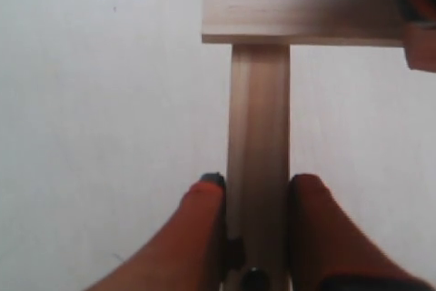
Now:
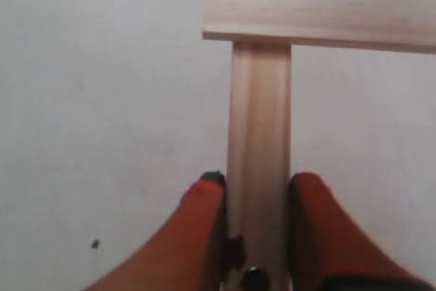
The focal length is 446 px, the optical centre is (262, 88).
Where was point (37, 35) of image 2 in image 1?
[22, 95]
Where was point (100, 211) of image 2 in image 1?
[77, 274]
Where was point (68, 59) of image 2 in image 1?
[52, 119]
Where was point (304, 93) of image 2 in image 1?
hidden
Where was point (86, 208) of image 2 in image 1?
[63, 271]
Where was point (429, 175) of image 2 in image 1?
[385, 231]
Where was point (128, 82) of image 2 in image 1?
[111, 142]
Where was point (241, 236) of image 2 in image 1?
on the gripper
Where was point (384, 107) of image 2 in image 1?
[348, 167]
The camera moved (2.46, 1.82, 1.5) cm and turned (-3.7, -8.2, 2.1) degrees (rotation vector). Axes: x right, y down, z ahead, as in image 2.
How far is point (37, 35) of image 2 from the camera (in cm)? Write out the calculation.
Match in image 1: (22, 95)
Lens distortion: small
Without the rotation = (22, 95) rotated by (3.7, 8.2, -2.1) degrees = (99, 74)
Disparity in x = 99 - 37 = 62 px
Pixels from centre = 99 - 262 = -163 px
Depth = (focal length * move right - pixels from centre * move ahead) / disparity = (446 * 2.46 - (-163) * 1.5) / 62 = (1097.16 - (-244.5)) / 62 = 1341.66 / 62 = 21.6 cm
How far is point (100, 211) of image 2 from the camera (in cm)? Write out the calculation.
Match in image 1: (77, 274)
Lens distortion: small
Without the rotation = (77, 274) rotated by (3.7, 8.2, -2.1) degrees = (157, 239)
Disparity in x = 157 - 100 = 57 px
Pixels from centre = 157 - 262 = -105 px
Depth = (focal length * move right - pixels from centre * move ahead) / disparity = (446 * 2.46 - (-105) * 1.5) / 57 = (1097.16 - (-157.5)) / 57 = 1254.66 / 57 = 22.0 cm
